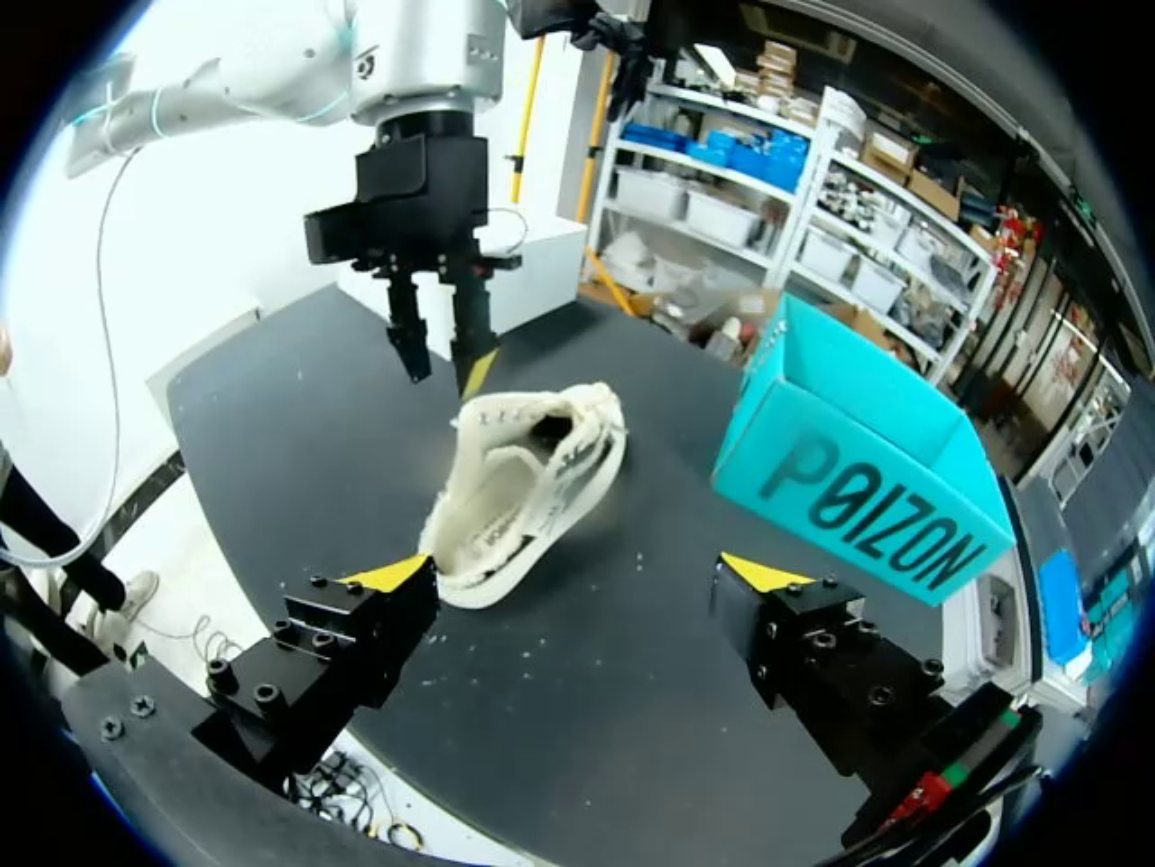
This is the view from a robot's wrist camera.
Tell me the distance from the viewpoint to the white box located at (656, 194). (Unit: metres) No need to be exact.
Approximately 1.91 m
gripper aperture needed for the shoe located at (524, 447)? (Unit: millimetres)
Approximately 114 mm
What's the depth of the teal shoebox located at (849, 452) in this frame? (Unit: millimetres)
Approximately 287 mm
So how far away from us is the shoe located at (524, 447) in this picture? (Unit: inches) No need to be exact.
Approximately 13 in
